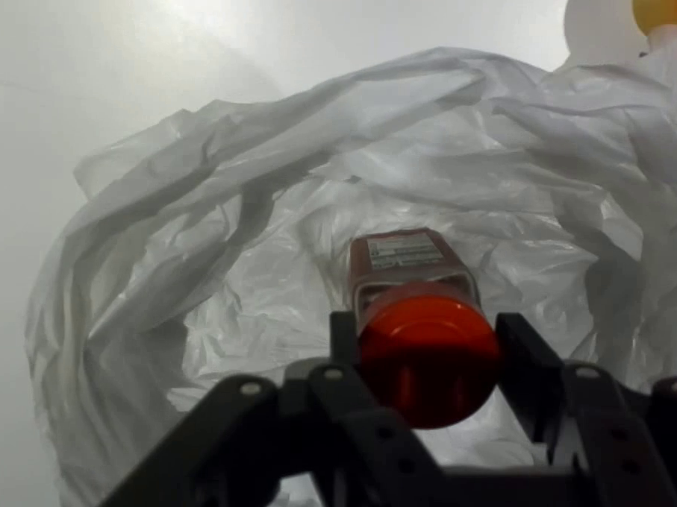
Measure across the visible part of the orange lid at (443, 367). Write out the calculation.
Physical size ≈ 4.3 cm
Edges: (370, 307), (485, 401)
Apparent size = √((485 - 370)² + (401 - 307)²) = 149 px
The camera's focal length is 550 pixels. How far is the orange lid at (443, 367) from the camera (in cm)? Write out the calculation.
Depth = focal length × physical size / apparent size = 550 × 4.3 / 149 = 15.9 cm
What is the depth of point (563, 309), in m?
0.27
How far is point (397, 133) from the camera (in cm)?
24.5
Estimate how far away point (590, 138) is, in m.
0.24
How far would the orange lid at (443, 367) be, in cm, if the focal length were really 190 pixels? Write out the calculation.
Depth = focal length × physical size / apparent size = 190 × 4.3 / 149 = 5.5 cm
